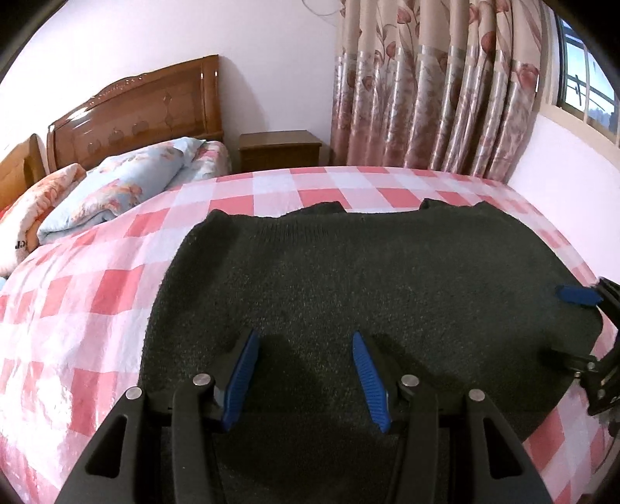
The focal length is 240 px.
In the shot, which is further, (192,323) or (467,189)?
(467,189)

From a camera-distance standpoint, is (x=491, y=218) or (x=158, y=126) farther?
(x=158, y=126)

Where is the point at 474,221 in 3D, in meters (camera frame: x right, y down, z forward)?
(0.201, -0.056, 0.229)

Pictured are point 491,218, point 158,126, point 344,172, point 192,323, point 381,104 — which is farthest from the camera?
point 158,126

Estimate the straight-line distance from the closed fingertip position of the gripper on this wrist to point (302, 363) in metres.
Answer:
0.020

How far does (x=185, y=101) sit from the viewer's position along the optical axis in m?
1.096

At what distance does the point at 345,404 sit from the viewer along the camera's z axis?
0.101 metres

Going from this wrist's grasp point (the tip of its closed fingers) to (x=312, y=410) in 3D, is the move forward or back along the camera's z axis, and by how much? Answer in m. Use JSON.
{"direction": "back", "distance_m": 0.032}

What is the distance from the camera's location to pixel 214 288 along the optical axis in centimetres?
14.5

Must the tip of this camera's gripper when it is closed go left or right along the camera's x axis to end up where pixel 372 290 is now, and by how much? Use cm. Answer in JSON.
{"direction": "right", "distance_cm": 4.4}

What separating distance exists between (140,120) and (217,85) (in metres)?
0.561

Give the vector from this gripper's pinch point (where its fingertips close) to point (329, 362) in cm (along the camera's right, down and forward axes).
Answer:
(1.3, 1.4, -1.4)

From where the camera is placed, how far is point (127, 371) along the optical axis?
0.406 ft

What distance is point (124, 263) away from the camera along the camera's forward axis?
20.0 centimetres

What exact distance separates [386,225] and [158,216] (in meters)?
0.274

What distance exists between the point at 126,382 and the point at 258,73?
67.76 inches

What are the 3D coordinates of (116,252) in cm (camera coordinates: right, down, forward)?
(-22.0, -1.9, 21.1)

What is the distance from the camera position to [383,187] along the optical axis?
13.05 inches

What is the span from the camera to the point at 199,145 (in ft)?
3.795

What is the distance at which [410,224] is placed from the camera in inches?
8.54

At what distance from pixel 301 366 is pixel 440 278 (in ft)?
0.409

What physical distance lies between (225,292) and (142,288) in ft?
0.336

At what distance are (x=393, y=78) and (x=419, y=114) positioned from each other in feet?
0.896

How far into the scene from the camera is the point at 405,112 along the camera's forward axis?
0.764 m

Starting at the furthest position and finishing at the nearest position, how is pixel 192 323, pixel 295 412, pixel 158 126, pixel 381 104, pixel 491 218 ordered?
pixel 158 126
pixel 381 104
pixel 491 218
pixel 192 323
pixel 295 412

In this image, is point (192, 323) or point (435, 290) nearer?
point (192, 323)

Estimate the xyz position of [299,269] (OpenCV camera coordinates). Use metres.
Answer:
(-0.004, 0.001, 0.165)
